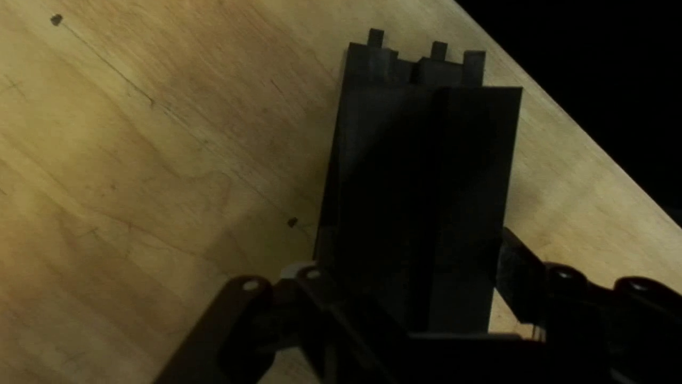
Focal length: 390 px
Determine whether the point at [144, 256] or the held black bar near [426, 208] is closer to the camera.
The held black bar near [426, 208], it seems.
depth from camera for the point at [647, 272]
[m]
It's 0.234 m away.
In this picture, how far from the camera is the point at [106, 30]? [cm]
The depth is 20.2 cm.
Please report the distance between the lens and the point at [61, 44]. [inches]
7.9 in from the camera.
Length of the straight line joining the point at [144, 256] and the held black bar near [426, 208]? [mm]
About 160 mm apart.
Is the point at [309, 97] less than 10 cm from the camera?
No.
